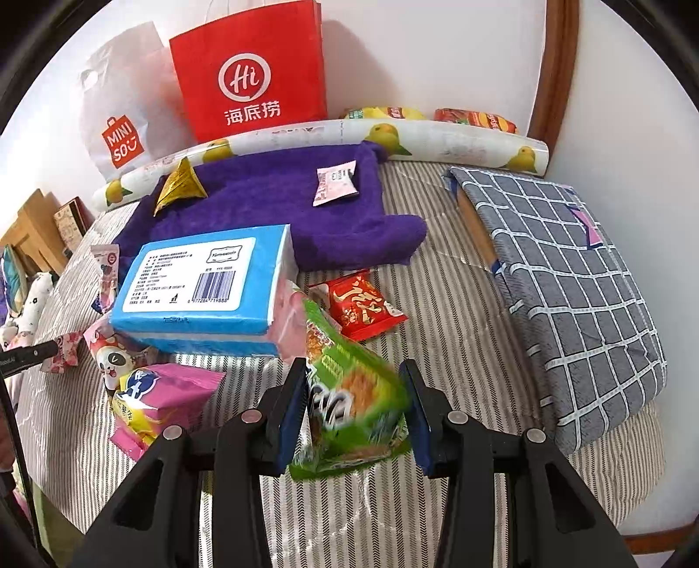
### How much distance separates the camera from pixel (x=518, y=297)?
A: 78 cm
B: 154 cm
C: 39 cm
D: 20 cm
D

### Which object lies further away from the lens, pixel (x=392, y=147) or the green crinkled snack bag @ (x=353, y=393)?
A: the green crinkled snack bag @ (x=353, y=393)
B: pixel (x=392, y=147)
B

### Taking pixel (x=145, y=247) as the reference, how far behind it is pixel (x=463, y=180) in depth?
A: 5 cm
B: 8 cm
B

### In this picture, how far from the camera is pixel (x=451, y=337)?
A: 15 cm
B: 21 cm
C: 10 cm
B

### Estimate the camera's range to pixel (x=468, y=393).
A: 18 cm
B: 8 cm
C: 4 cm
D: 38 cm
A

